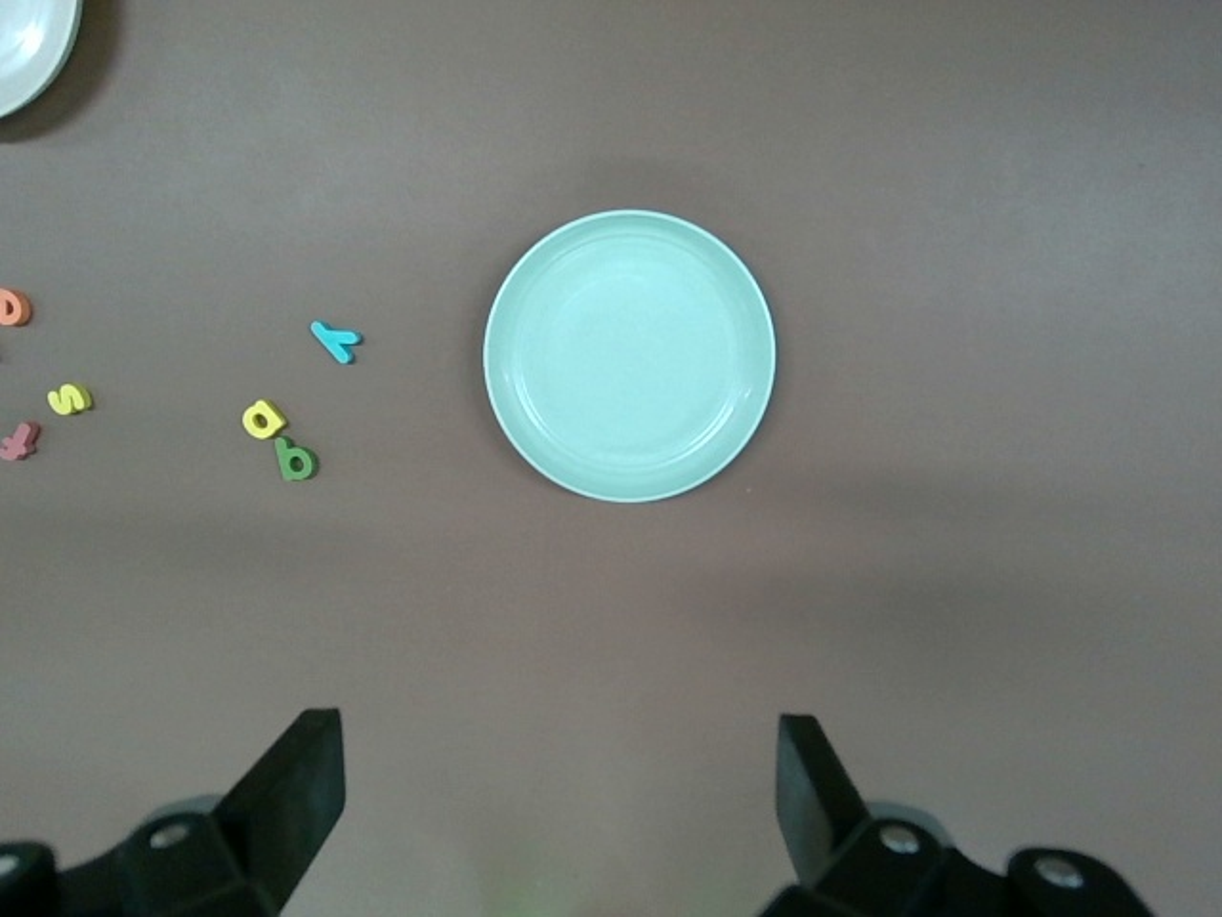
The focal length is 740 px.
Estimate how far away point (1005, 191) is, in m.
0.502
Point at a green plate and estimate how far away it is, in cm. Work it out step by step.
Location: (631, 344)
Opposite edges: (484, 356), (774, 356)
Apparent size = 774 - 484 = 290 px
Actual size: about 19.9 cm
Depth = focal length * actual size / apparent size = 740 * 19.9 / 290 = 50.8 cm
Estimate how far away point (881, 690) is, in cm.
58.5
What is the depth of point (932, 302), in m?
0.519
